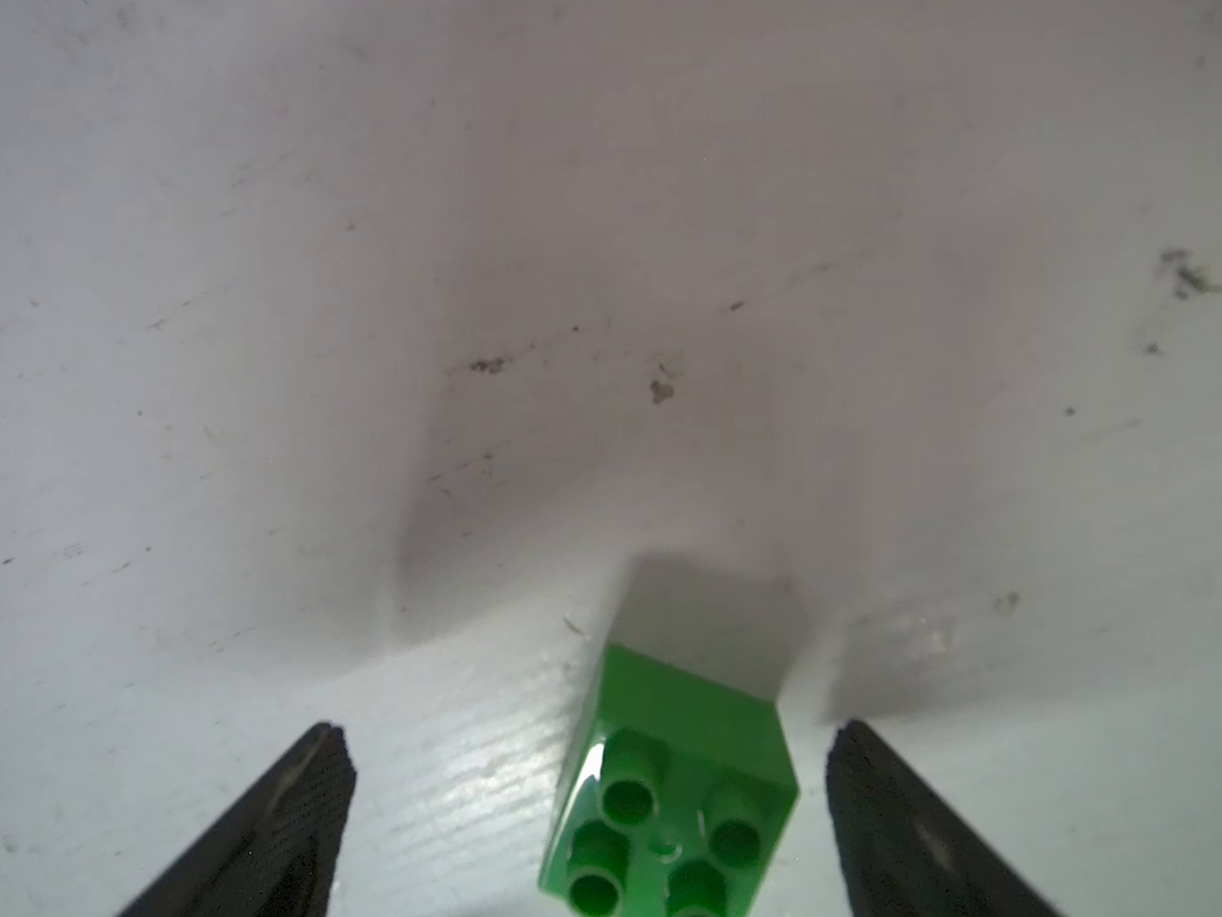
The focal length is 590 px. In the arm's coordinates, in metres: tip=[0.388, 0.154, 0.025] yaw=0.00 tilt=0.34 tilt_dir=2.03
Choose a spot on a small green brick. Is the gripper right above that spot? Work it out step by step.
Small green brick: pixel (671, 799)
Spot straight below the gripper: (593, 754)
Error right in the image ≈ 0.013 m
Error up in the image ≈ -0.003 m
Image right, in the arm's axes = (cos(yaw), sin(yaw)) = (cos(0.00), sin(0.00)) = (1.000, 0.000)
Image up, in the arm's axes = (-sin(yaw), cos(yaw)) = (0.000, 1.000)
Move = error right × image right + error up × image up = 0.013 × (1.000, 0.000) + (-0.003) × (0.000, 1.000) = (0.013, -0.003) m
Target = tip + move = (0.388, 0.154) + (0.013, -0.003) = (0.401, 0.151) m
Distance to move = √(0.013² + (-0.003)²) = 0.013 m
Lined up (within 0.02 m)? 0.013 < 0.02, so yes
